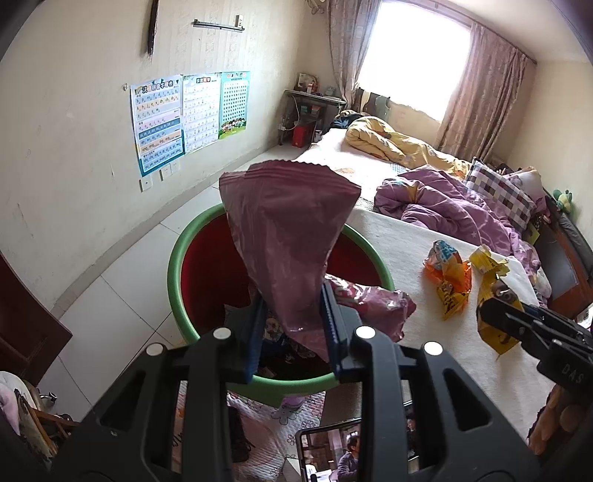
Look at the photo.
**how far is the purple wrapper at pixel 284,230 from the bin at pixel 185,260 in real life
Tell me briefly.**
My estimate is 0.17 m.

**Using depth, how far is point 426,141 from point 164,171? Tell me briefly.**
Around 2.89 m.

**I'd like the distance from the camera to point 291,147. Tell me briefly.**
2.79 m, roughly.

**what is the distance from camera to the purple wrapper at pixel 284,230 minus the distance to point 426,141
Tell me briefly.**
Estimated -2.33 m.

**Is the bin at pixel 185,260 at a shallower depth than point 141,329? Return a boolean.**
True

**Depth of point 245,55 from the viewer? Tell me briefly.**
Looks like 1.48 m.

